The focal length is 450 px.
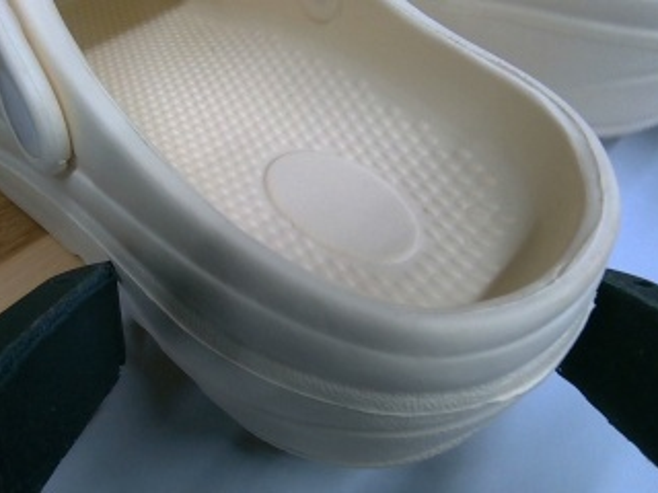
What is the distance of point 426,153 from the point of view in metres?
0.16

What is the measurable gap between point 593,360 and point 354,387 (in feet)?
0.14

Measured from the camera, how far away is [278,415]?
3.12 inches

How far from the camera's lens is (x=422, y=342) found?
2.64 inches

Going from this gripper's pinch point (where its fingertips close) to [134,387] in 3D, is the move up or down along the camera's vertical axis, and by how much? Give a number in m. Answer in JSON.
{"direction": "down", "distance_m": 0.030}

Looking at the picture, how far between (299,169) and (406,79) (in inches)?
2.04

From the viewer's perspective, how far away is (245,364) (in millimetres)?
74

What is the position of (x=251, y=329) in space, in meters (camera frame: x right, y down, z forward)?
(-0.012, 0.013, 0.069)

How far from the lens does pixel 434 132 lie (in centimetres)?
15.9

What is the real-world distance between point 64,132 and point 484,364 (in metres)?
0.08

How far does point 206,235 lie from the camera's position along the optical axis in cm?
6.5

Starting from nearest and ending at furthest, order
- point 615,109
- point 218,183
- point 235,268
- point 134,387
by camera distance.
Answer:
1. point 235,268
2. point 134,387
3. point 218,183
4. point 615,109

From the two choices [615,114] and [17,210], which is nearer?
[17,210]

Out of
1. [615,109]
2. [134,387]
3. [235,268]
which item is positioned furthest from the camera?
[615,109]

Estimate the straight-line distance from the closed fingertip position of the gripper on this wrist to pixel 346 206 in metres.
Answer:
0.04

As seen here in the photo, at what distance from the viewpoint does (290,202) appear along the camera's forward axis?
143 millimetres

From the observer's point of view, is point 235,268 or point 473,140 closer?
point 235,268

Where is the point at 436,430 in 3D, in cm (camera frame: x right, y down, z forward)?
(1.9, 3.3, 8.0)

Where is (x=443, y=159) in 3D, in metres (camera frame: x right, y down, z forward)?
(0.038, -0.030, 0.154)

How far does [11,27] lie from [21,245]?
8.0 centimetres

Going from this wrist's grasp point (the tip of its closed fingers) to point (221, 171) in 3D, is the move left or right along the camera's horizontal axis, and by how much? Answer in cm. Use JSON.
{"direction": "left", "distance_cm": 3.8}

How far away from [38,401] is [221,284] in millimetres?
31

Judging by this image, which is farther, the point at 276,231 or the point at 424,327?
the point at 276,231

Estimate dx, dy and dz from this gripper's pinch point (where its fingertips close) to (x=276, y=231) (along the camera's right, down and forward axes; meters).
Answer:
(-0.018, -0.012, 0.017)

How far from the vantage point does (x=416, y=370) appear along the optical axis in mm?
70

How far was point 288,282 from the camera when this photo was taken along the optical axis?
0.205 feet
